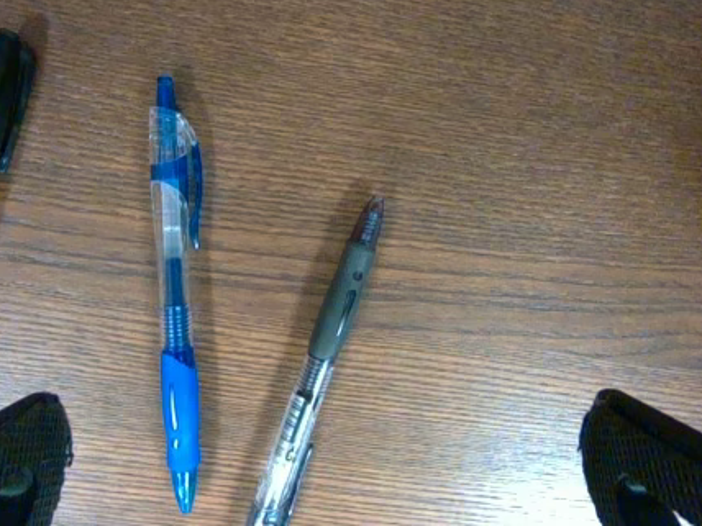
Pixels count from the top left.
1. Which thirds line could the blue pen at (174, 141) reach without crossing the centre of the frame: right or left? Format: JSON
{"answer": "left"}
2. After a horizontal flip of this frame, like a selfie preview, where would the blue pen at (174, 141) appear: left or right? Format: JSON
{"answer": "right"}
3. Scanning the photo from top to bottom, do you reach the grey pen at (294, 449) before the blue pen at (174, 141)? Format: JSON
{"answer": "no"}
